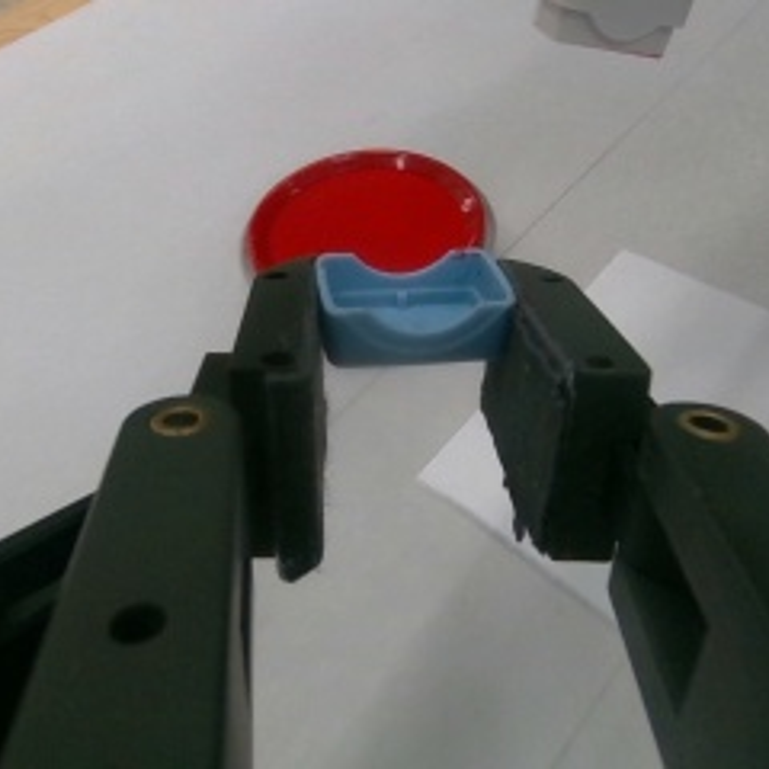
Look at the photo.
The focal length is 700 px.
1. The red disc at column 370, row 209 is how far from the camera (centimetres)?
Around 22.8 centimetres
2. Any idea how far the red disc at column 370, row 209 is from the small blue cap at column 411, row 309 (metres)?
Around 0.149 metres
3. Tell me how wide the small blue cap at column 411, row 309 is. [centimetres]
Around 1.1 centimetres
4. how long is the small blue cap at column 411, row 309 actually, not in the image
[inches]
Around 0.9 inches
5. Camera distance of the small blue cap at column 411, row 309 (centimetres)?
Around 8.6 centimetres
